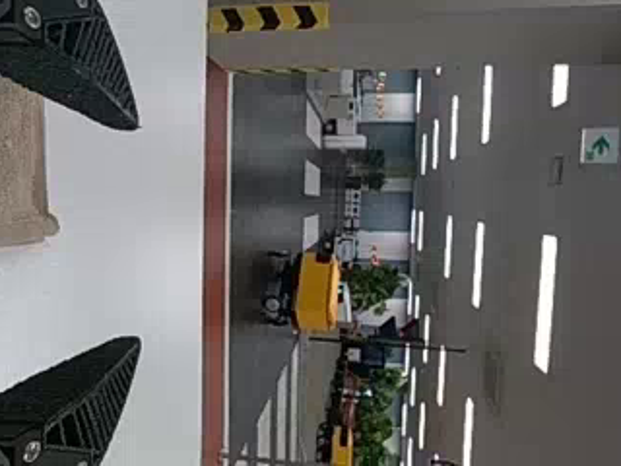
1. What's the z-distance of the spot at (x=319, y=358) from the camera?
It's about 881.7 cm away.
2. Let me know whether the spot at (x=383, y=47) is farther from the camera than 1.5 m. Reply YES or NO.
YES
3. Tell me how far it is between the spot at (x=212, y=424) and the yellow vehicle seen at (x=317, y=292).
About 165.3 cm, straight-line.
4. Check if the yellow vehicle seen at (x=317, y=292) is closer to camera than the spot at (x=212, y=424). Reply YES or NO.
NO
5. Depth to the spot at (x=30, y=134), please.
The spot at (x=30, y=134) sits about 27.1 cm away.
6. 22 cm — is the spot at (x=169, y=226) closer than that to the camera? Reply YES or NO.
NO
